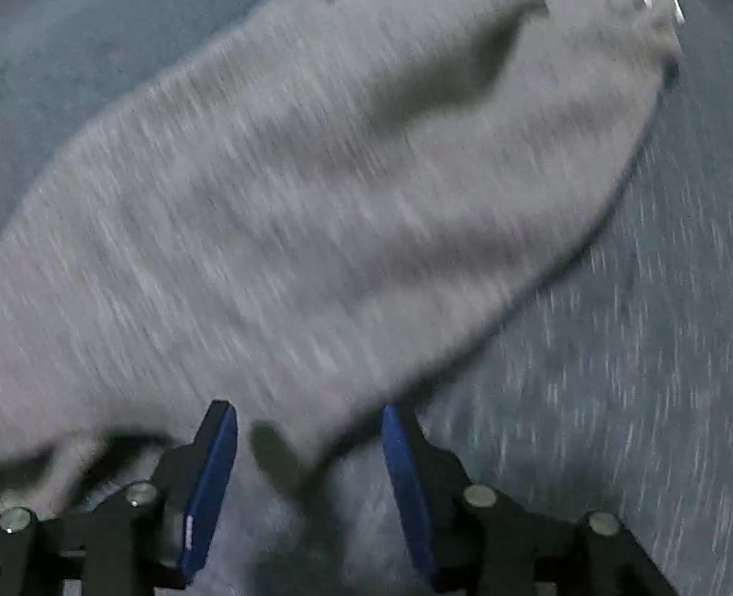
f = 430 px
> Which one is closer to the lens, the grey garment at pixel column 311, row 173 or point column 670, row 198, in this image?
the grey garment at pixel column 311, row 173
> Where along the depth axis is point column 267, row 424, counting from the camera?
14.6 centimetres
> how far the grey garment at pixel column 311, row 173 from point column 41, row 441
15.8 centimetres
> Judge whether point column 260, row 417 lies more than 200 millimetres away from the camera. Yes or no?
no
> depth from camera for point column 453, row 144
17.1 centimetres
